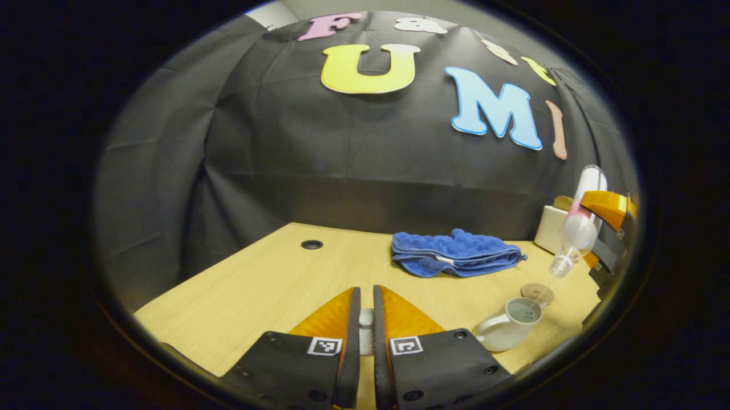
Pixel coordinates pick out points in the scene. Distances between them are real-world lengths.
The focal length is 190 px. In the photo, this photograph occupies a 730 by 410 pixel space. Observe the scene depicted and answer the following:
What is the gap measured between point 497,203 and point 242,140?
2.895 ft

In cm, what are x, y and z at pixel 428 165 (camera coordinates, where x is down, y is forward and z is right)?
(-14.5, 49.4, 18.3)

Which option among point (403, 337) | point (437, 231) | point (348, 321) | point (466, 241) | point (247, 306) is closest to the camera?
point (403, 337)

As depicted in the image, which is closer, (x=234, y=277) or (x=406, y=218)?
(x=234, y=277)

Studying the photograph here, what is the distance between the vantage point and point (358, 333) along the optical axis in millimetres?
74

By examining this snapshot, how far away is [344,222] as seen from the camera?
0.59 metres

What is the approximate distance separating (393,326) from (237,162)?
0.67 meters

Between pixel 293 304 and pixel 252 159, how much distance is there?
1.717 ft

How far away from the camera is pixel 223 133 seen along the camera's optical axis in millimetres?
456

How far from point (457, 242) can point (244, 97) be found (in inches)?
34.51

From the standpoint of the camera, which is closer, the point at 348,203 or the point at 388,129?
the point at 388,129

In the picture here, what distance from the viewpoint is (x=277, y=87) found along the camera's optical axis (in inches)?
17.10

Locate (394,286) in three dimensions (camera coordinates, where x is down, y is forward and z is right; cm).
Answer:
(16.3, 31.0, 5.5)

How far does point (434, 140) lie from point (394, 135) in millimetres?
118

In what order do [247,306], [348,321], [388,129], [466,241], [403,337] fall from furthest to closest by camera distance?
1. [388,129]
2. [466,241]
3. [247,306]
4. [348,321]
5. [403,337]

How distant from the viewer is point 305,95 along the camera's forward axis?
0.46 m

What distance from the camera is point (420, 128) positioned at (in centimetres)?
47.3

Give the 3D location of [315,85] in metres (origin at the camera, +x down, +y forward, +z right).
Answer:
(-0.455, 0.446, -0.163)

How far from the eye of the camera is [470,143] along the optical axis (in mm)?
457

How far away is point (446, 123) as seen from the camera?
1.494 ft

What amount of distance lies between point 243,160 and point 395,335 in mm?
664

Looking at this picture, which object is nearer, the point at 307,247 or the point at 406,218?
the point at 307,247

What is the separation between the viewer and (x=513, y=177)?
450 millimetres
